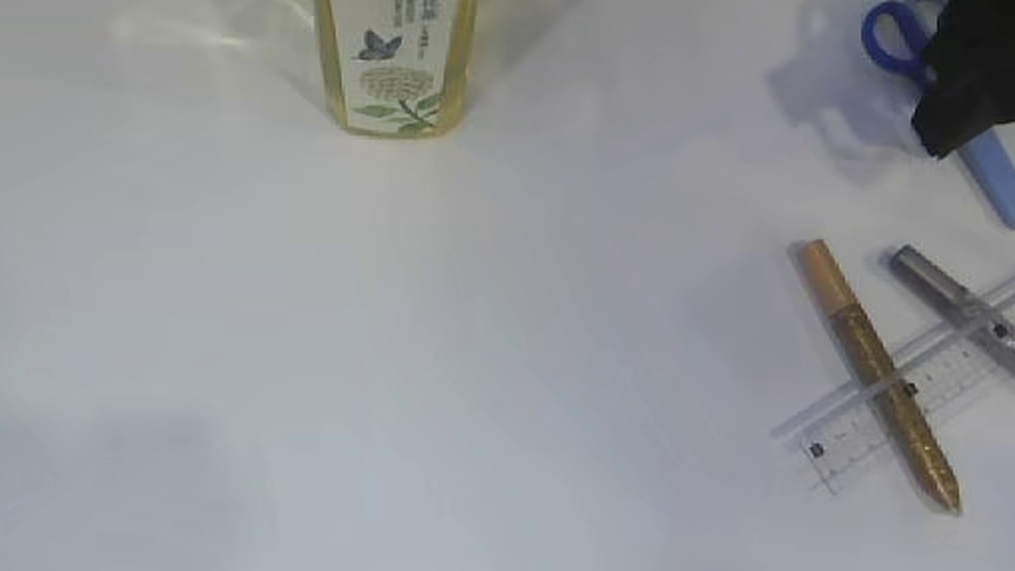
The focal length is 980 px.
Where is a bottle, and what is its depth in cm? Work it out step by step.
Position in the image: (400, 42)
Edges: (320, 53), (472, 53)
Span in pixels = 472 - 320 = 152 px
Real span ~ 5.7 cm
Distance = focal length * real span / span in pixels = 980 * 5.7 / 152 = 36.8 cm
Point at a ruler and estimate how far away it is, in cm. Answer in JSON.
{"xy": [948, 368], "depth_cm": 42.9}
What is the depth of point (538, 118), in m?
0.437
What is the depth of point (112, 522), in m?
0.384
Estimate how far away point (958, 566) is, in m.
0.413
